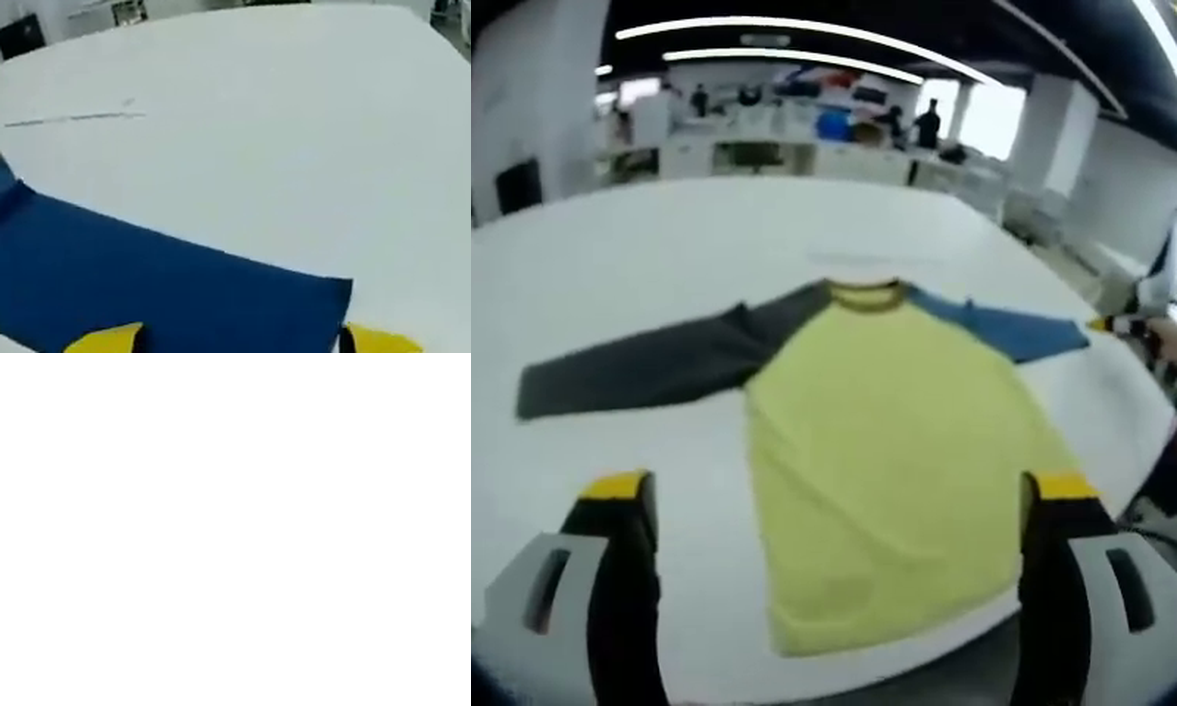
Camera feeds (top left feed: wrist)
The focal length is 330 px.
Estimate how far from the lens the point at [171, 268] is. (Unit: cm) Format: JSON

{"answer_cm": 19.8}

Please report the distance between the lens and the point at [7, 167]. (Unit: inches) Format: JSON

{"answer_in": 13.3}

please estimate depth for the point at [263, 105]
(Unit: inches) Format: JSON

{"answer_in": 14.0}

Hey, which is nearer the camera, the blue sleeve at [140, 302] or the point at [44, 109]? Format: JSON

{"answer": "blue sleeve at [140, 302]"}

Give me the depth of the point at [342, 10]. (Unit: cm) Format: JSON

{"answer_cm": 70.7}

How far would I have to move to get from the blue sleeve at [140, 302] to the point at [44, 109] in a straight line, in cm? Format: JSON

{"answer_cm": 44.8}

